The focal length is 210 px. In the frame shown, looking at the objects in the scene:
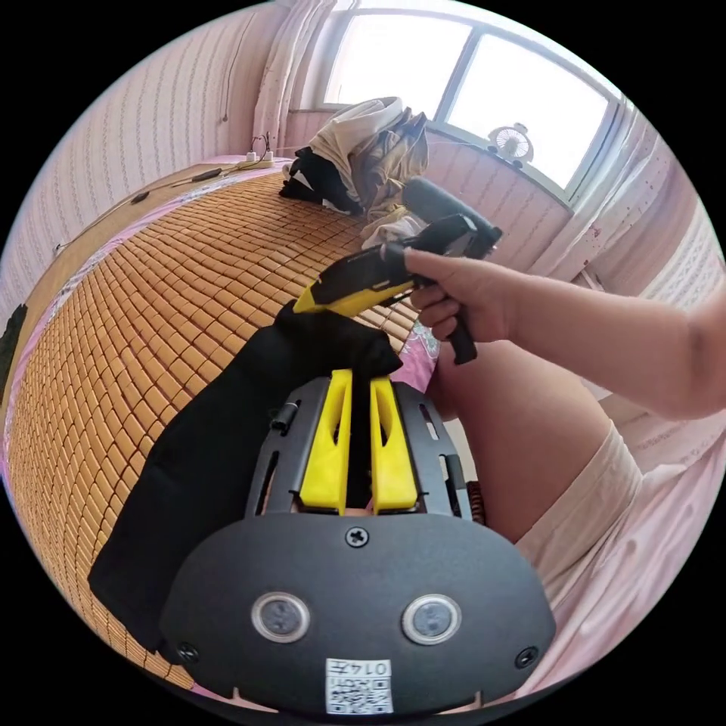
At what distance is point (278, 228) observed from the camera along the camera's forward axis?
0.34 metres

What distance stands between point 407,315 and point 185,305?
0.31 m

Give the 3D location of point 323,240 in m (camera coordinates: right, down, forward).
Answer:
(-0.079, -0.237, 0.341)

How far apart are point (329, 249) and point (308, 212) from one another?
17.9cm

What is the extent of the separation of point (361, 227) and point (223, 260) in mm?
284

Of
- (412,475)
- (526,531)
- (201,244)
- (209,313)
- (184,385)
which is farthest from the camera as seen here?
(201,244)

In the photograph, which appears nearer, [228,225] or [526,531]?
[526,531]

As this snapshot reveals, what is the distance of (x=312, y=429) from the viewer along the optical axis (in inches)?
3.17

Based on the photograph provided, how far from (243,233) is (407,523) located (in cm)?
47.5

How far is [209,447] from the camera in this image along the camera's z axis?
0.14 metres

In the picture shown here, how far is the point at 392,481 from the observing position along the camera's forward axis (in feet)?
0.21

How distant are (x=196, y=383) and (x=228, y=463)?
0.09 meters

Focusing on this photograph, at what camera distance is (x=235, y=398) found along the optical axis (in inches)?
6.75

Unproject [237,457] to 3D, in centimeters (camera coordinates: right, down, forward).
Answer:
(-10.6, 7.1, 14.8)

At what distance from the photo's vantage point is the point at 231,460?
0.476 ft

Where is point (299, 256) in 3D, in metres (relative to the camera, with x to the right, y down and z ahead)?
(-0.107, -0.182, 0.304)

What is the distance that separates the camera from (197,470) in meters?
0.13

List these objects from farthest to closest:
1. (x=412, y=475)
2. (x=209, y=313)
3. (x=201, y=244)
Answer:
(x=201, y=244), (x=209, y=313), (x=412, y=475)

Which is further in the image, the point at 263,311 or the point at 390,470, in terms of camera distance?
the point at 263,311

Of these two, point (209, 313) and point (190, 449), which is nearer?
point (190, 449)

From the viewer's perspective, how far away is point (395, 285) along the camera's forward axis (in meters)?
0.15

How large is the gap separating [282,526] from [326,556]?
0.01 meters

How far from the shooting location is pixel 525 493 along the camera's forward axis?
0.15 m
